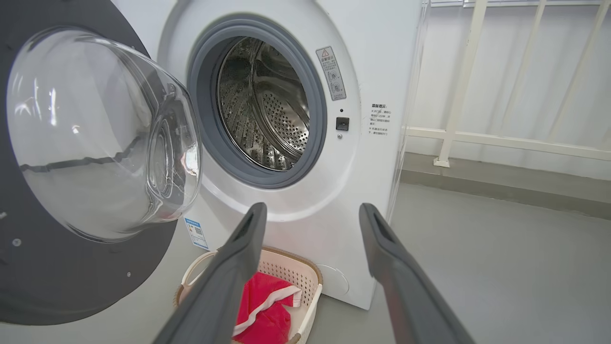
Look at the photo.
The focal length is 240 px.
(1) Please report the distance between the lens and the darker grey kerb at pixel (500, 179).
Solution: about 41.1in
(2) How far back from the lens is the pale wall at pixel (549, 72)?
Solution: about 34.8in
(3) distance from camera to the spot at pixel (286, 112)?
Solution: about 30.8in
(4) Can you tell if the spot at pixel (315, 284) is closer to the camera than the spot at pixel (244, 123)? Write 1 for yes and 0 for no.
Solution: 1
